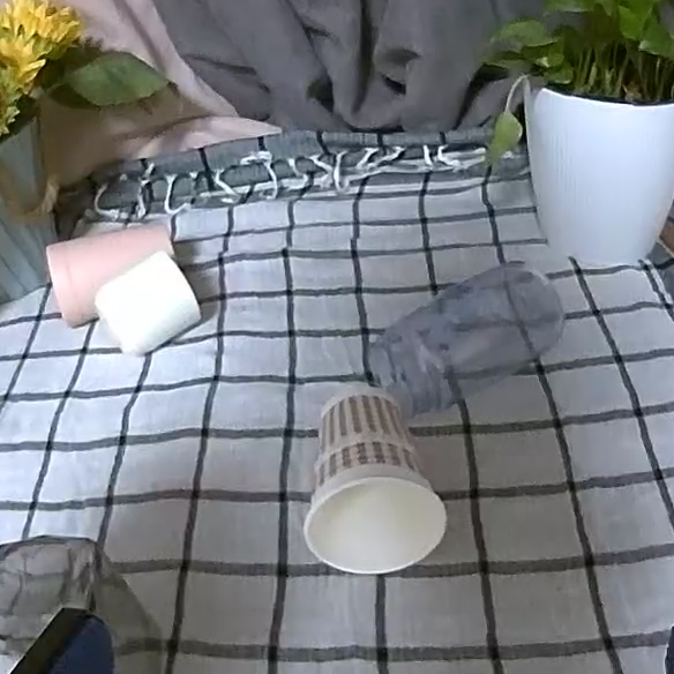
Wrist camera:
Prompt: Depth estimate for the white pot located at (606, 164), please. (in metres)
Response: 0.495 m

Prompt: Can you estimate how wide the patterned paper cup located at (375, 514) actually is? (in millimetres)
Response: 63 mm

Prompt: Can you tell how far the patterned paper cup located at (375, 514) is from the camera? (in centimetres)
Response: 36.3 cm

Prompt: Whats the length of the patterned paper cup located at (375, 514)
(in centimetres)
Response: 10.0 cm

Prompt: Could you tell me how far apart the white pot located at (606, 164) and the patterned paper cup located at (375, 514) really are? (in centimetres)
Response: 32.2 cm

